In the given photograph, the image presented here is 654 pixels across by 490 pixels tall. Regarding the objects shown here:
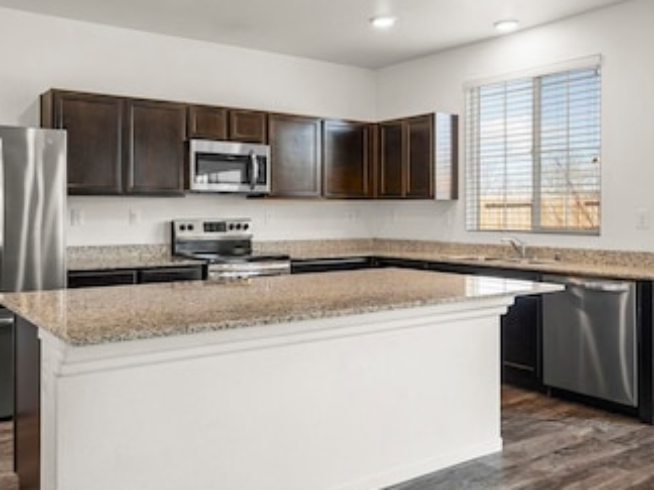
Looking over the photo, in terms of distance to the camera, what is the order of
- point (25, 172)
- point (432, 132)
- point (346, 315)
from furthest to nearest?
point (432, 132) → point (25, 172) → point (346, 315)

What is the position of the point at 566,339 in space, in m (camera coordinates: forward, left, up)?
(4.45, -1.51, -0.60)

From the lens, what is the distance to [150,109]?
4649 mm

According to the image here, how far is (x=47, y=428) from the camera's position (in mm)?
2080

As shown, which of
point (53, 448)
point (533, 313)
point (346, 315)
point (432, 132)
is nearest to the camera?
point (53, 448)

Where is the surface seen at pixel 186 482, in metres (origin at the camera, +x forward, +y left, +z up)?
(2.33, 0.51, -0.85)

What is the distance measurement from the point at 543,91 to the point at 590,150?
60 cm

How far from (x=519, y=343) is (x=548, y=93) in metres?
1.92

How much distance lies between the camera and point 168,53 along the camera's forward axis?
5145 mm

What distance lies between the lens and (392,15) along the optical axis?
4.78 meters

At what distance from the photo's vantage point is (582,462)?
340cm

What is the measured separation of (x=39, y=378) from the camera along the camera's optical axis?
2225 mm

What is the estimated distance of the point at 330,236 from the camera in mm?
6331

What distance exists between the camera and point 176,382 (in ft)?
7.47

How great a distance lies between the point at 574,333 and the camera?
173 inches

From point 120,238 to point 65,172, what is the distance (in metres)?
1.07

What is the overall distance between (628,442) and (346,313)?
85.3 inches

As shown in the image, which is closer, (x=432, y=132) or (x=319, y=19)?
(x=319, y=19)

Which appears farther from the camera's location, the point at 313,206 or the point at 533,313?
the point at 313,206

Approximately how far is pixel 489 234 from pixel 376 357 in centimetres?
304

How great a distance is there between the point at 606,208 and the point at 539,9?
148 centimetres

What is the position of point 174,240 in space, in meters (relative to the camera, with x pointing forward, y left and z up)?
(5.17, 1.25, 0.04)

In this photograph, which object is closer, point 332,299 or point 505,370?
point 332,299
